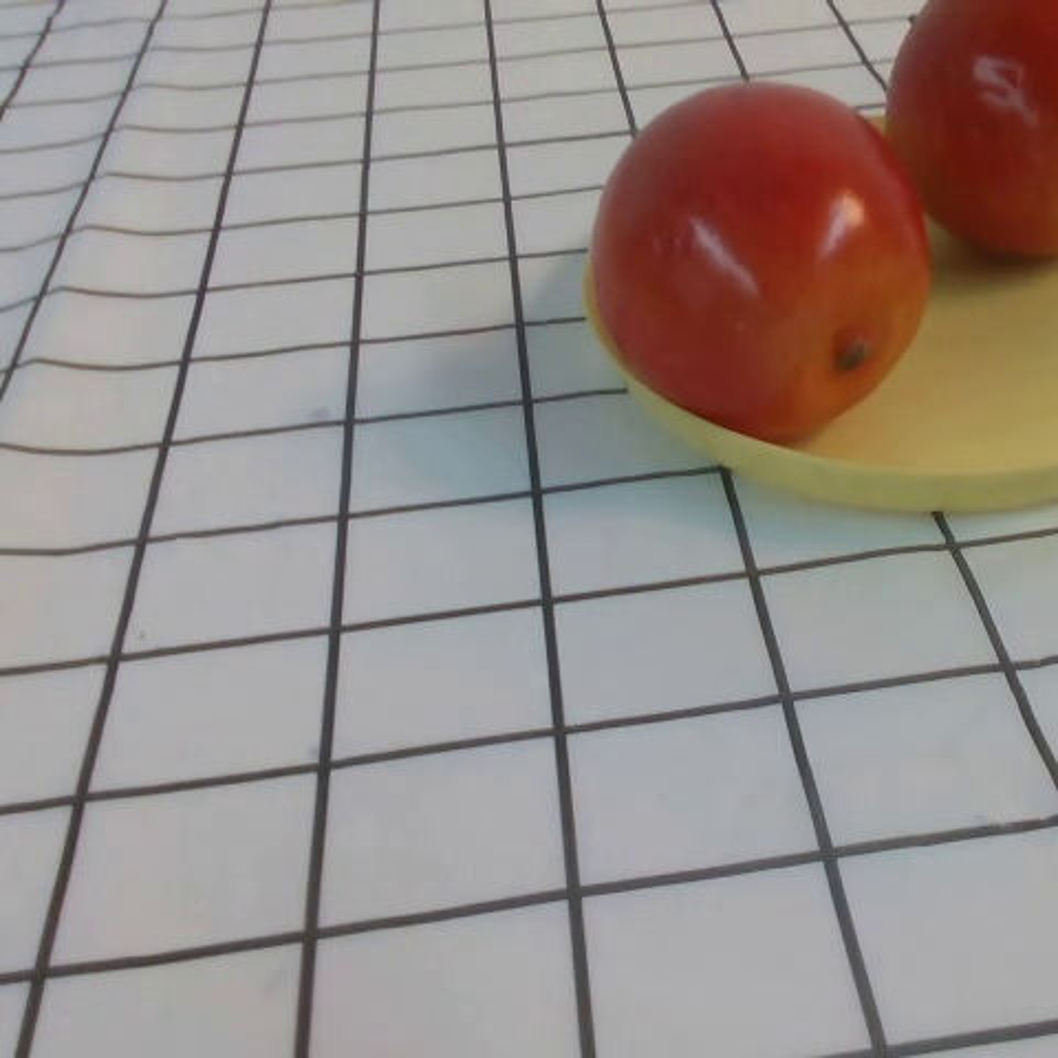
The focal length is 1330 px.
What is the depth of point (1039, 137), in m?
0.34
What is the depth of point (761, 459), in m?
0.30
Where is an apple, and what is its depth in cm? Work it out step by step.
Position in the image: (761, 252)
Opposite edges: (690, 408), (835, 99)
Apparent size = √((835 − 690)² + (408 − 99)²) = 341 px
True size ≈ 7.6 cm
Distance from the camera = focal length × true size / apparent size = 1330 × 7.6 / 341 = 29.6 cm
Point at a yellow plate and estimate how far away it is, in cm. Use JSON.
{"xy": [1045, 380], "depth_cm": 34.3}
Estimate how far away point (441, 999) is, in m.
0.23
